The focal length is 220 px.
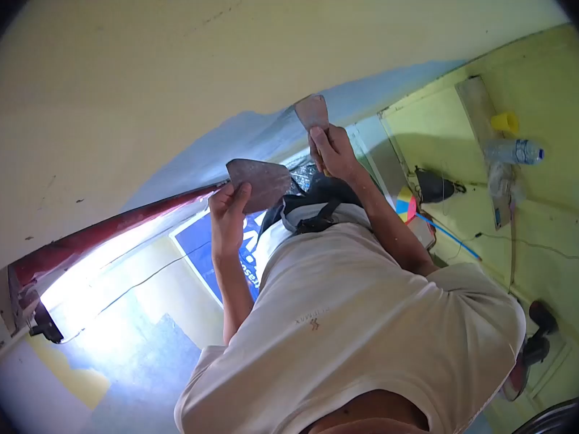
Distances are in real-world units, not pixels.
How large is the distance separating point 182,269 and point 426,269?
218.8 cm

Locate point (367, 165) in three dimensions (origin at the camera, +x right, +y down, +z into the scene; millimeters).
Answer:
(723, -476, 1946)

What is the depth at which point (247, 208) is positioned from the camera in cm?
38.9

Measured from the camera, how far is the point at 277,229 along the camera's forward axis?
525 millimetres

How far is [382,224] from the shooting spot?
393mm

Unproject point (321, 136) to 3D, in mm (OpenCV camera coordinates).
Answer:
(52, -132, 348)

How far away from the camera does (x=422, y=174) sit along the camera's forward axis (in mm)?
1510

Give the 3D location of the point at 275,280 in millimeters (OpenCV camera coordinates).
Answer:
(-21, 95, 328)

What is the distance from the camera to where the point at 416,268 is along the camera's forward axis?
0.386m

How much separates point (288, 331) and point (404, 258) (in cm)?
29.1

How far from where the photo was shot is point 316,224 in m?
0.438

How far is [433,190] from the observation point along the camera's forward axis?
136.6 centimetres

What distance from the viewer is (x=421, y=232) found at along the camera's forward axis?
1.827 metres

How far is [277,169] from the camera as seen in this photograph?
1.223 ft

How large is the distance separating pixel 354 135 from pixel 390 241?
5.774 ft
